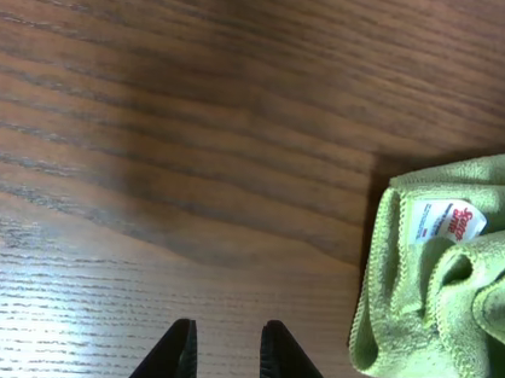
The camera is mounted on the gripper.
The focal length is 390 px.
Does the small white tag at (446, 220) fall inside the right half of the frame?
yes
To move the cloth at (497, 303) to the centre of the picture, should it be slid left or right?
left
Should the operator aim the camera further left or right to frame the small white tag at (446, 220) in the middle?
right
